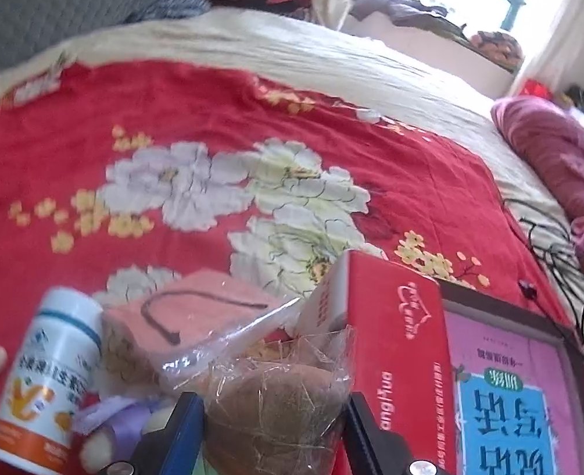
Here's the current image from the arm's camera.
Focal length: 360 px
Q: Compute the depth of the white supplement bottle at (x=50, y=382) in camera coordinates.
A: Around 14.4 centimetres.
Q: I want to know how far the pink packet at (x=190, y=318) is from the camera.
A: Roughly 18.6 centimetres from the viewpoint.
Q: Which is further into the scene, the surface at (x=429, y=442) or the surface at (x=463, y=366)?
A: My answer is the surface at (x=463, y=366).
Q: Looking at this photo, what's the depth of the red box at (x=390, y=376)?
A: That's 14.8 centimetres.
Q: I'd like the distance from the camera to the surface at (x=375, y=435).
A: Somewhere near 8.6 centimetres.
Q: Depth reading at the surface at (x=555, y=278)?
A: That's 42.1 centimetres.
